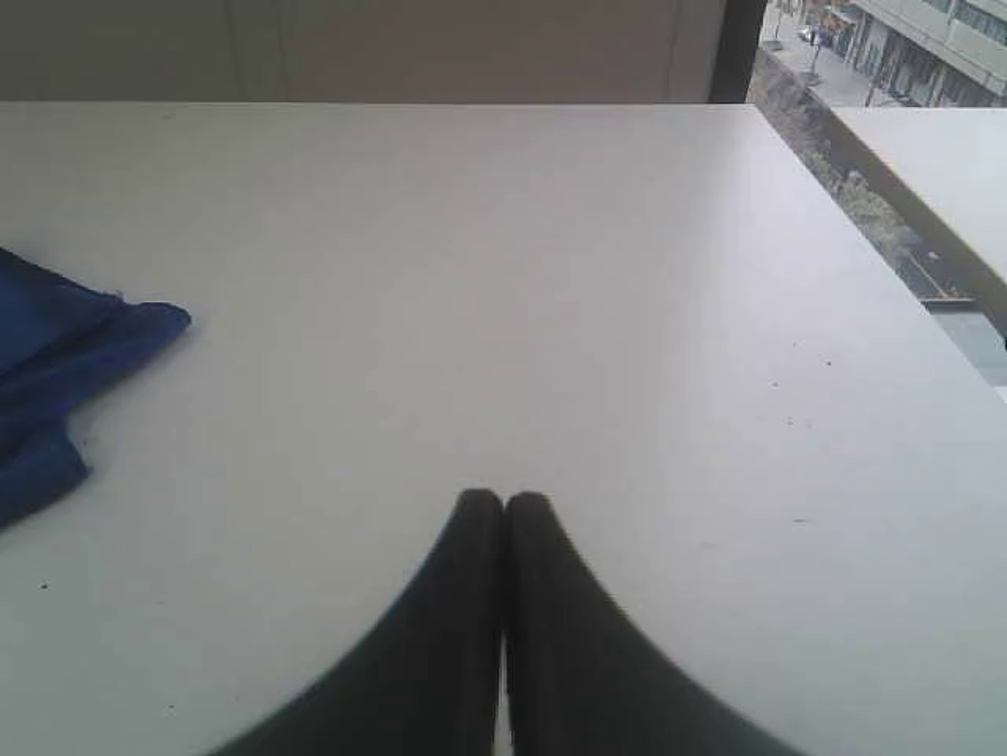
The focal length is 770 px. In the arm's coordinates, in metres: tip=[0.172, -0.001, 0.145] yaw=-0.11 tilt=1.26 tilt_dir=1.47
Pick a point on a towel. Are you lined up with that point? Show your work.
Towel: at (65, 369)
Where the gripper would land if lowered straight down: below the image
Gap right in the image: about -0.203 m
Gap up in the image: about 0.205 m
Image right, in the arm's axes = (cos(yaw), sin(yaw)) = (cos(-0.11), sin(-0.11)) = (0.994, -0.110)
Image up, in the arm's axes = (-sin(yaw), cos(yaw)) = (0.110, 0.994)
Move = gap right * image right + gap up * image up = -0.203 * (0.994, -0.110) + 0.205 * (0.110, 0.994) = (-0.179, 0.226) m
Target = tip + move = (0.172, -0.001) + (-0.179, 0.226) = (-0.007, 0.225) m
Length of the move = sqrt((-0.179)^2 + 0.226^2) = 0.288 m
Lined up (within 0.02 m)? 0.288 >= 0.02, so no
